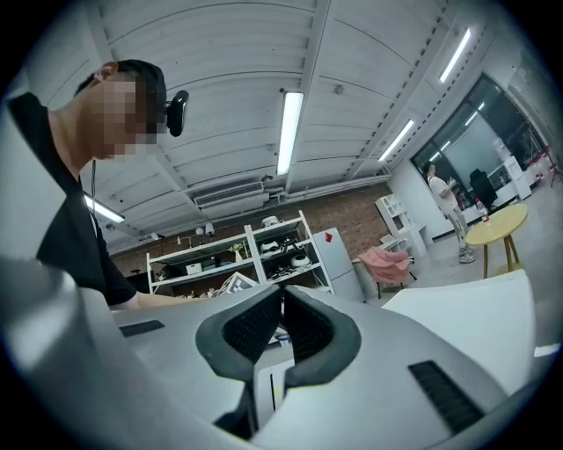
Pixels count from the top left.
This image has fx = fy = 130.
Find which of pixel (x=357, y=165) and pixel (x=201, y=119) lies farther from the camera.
pixel (x=357, y=165)
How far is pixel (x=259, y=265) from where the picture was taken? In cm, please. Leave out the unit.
202
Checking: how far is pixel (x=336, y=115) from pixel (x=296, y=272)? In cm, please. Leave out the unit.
265
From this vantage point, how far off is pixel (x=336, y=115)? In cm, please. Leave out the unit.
175
